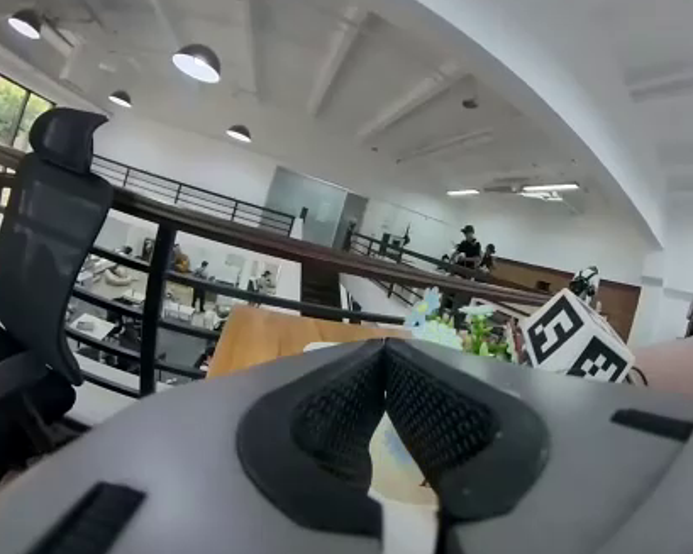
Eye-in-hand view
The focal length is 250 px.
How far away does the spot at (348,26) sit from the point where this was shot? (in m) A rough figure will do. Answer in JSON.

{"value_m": 2.5}

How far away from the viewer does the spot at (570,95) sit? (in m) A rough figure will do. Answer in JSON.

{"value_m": 1.1}

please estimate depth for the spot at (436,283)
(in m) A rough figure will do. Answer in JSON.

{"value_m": 1.1}

